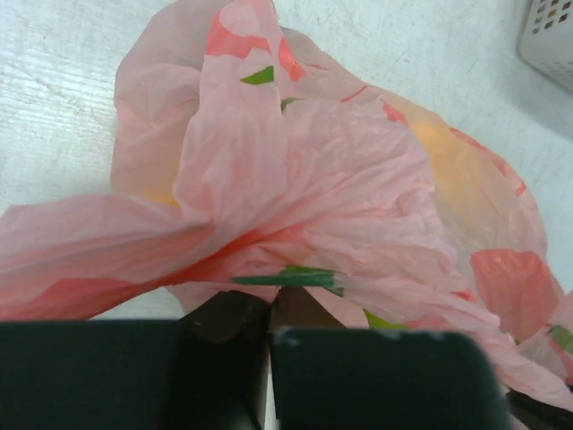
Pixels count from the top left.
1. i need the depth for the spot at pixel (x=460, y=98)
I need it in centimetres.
33.5 centimetres
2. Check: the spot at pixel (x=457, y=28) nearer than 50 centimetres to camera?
Yes
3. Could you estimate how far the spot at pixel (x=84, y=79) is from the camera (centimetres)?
20.8 centimetres
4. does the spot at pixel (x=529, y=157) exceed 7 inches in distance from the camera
Yes
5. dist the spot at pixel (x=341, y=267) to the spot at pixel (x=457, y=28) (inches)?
12.2 inches
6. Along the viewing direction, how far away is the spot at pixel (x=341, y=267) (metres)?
0.122 metres
